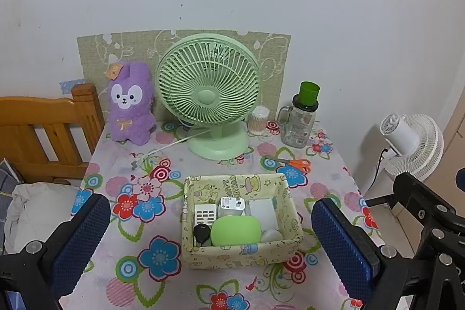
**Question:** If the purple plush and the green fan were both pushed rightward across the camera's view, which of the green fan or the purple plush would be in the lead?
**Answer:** the green fan

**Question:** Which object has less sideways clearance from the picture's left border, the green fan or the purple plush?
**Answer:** the purple plush

